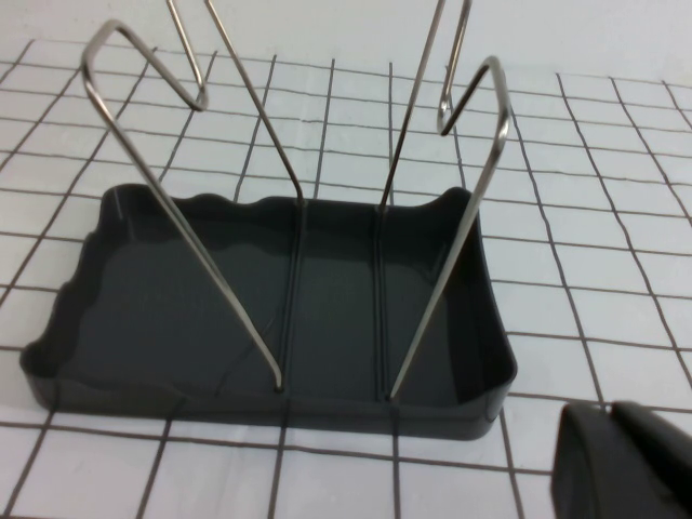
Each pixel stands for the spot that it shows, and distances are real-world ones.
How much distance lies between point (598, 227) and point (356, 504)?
0.25 meters

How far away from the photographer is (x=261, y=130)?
46.0 cm

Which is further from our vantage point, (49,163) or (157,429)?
(49,163)

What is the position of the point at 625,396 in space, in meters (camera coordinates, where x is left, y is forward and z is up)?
(-0.136, 0.319, -0.059)

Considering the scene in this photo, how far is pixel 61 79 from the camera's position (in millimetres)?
484

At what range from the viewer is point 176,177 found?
412 millimetres

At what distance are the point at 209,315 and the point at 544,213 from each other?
8.84 inches

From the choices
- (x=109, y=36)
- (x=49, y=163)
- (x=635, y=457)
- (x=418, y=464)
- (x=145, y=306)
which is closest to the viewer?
(x=635, y=457)

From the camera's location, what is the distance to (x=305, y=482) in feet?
0.88

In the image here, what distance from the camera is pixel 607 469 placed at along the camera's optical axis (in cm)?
9.0

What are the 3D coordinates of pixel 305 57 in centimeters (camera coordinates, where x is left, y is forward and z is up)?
(3.2, 54.3, 17.8)

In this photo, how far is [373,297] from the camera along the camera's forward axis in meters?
0.35

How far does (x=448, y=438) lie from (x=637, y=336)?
0.430 ft

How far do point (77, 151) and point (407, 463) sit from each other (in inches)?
11.39

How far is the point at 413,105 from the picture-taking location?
49.5 cm

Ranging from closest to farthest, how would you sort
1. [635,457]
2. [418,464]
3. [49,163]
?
[635,457] < [418,464] < [49,163]

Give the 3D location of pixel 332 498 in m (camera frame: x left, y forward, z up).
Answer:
(0.005, 0.264, -0.090)

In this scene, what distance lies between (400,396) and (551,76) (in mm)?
374

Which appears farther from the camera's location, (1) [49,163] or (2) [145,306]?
(1) [49,163]

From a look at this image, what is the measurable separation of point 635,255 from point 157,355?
28.2cm

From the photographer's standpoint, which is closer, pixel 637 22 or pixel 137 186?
pixel 137 186

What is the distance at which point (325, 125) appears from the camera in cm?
47.4

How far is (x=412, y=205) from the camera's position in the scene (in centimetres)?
41.7
